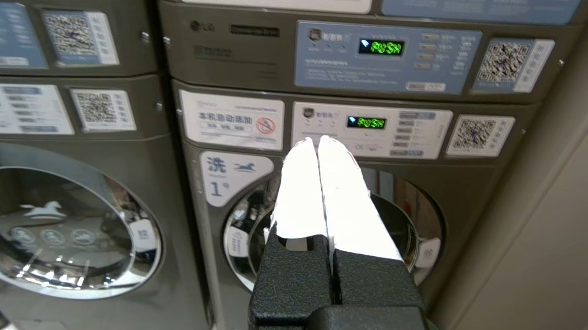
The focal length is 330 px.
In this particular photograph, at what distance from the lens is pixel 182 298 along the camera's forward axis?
1010mm

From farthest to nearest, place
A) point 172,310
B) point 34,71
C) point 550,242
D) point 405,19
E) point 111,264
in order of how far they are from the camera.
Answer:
1. point 172,310
2. point 111,264
3. point 550,242
4. point 34,71
5. point 405,19

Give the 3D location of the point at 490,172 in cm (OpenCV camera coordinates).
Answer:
(40.1, 1.5, 67.7)

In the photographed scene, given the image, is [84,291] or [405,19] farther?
[84,291]

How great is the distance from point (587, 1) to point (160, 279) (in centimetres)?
109.0

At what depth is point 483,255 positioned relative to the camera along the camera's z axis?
2.778 ft

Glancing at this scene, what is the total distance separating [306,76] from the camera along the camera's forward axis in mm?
543

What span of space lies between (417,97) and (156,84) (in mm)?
473

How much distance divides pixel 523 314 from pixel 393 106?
0.79 m

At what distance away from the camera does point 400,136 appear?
609mm

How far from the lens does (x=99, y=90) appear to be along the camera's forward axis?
0.60m

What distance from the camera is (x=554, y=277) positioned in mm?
840

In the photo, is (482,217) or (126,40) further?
(482,217)

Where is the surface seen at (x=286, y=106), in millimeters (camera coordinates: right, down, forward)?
(-12, -103, 580)

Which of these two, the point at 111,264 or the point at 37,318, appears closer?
the point at 111,264

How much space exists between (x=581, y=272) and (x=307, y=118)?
0.80 metres

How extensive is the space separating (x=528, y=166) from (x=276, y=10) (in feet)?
2.00

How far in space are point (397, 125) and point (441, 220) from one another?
300 mm

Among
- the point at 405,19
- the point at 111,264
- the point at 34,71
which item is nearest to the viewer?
the point at 405,19

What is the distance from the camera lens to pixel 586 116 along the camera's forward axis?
59.8 centimetres

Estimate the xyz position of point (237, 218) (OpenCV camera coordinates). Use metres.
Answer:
(-0.129, 0.122, 0.759)

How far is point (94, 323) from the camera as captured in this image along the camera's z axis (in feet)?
3.48

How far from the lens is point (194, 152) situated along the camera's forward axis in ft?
2.17
